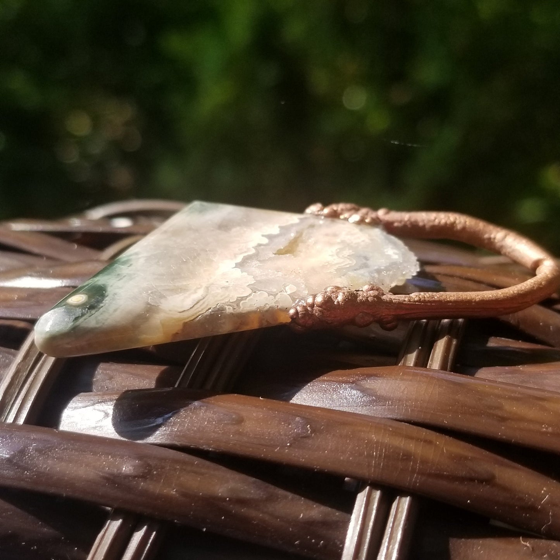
what is distance of the ocean jasper pendant to the camera
10.2cm.
Where along the depth axis is point (484,326), counting from the camera?
10.7cm.
depth from camera for point (183,302)
9.7cm.
What's the distance from my viewpoint to point (54,472)?
9.0cm.
Find the depth of point (366,406).
9.3cm.
